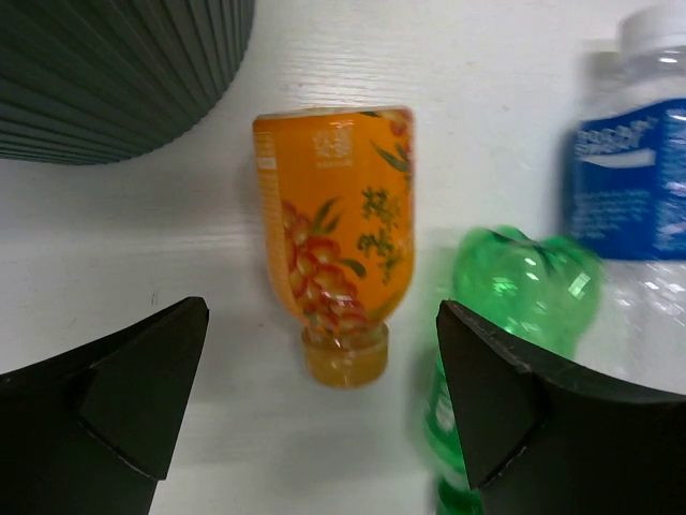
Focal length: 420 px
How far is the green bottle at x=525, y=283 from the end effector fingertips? About 8.4 cm
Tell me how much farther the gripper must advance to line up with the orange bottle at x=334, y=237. About 1.9 cm
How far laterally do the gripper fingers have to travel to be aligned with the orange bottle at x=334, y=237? 0.5 cm to the right
